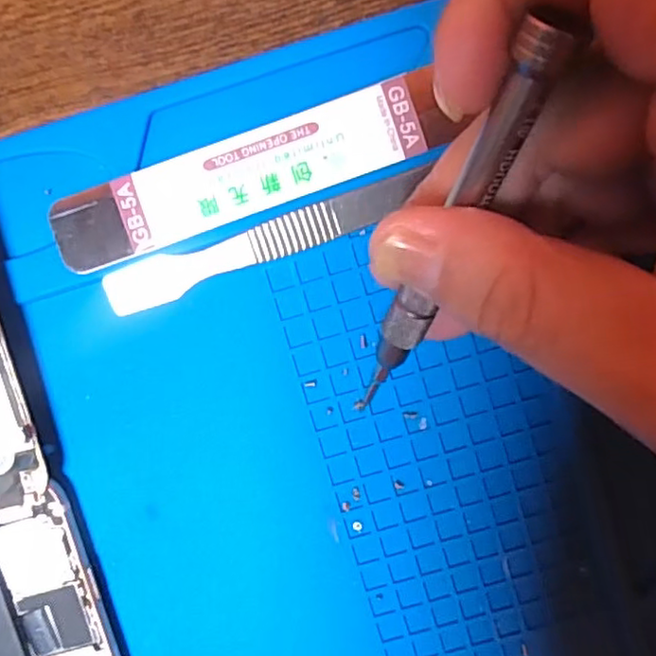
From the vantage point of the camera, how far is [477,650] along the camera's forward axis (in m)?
0.183

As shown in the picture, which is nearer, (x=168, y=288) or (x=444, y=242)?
(x=444, y=242)

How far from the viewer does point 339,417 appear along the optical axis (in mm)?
173

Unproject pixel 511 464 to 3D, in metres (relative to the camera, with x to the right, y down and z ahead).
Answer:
(0.050, 0.037, 0.176)

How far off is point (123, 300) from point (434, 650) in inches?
5.13

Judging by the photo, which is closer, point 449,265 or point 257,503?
point 449,265

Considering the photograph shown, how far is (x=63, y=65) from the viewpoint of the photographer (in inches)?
6.32

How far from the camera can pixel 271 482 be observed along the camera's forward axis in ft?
0.576

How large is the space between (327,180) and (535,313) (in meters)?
0.071

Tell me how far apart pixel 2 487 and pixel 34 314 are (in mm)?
47

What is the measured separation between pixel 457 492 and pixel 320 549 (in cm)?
4.1

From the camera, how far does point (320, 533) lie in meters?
0.177

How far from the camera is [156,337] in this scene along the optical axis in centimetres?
17.0

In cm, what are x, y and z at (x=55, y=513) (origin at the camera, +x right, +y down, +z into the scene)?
(-7.3, 5.0, 16.8)

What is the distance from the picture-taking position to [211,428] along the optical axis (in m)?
0.175

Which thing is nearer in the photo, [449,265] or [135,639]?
[449,265]

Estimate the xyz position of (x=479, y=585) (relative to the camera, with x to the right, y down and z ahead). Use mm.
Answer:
(42, 71, 181)

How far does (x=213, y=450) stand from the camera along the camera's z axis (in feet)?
0.574

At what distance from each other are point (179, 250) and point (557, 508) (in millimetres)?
123

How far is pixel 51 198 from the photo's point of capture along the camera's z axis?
0.162 m

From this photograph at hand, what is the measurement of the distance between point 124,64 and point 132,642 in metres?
0.159
